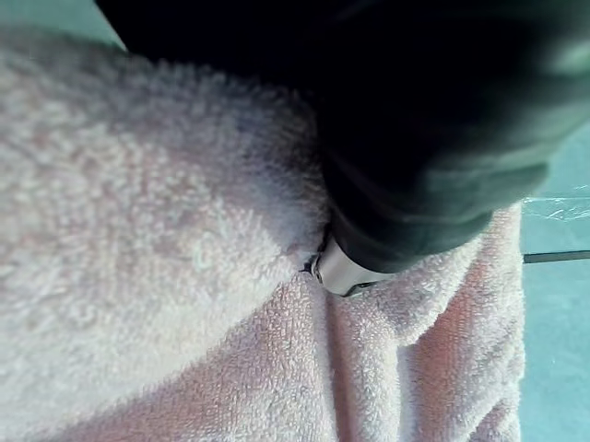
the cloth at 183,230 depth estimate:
7.8 cm.
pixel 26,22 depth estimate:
12.6 cm.
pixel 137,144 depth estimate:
6.5 cm.
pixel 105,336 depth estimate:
8.4 cm.
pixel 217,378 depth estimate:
9.8 cm.
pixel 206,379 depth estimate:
9.9 cm.
